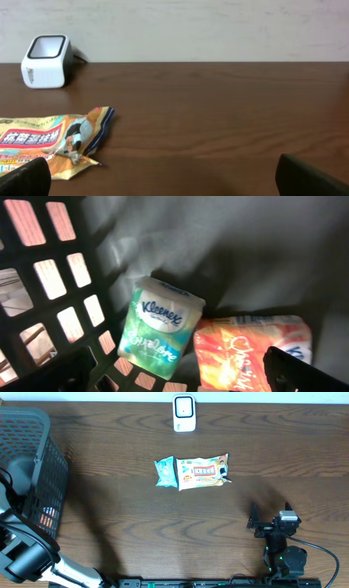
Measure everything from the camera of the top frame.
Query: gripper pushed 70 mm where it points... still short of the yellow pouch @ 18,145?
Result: yes
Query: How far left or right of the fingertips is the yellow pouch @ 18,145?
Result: Something like 189 mm left.
